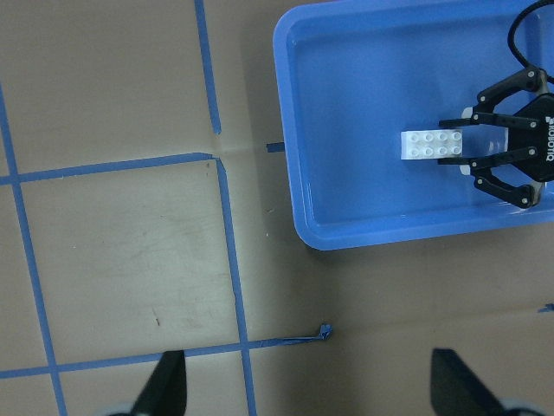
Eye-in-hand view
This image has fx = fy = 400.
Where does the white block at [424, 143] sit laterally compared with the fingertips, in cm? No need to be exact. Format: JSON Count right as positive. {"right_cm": 15}
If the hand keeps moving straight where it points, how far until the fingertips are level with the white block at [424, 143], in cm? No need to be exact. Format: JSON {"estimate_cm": 31}
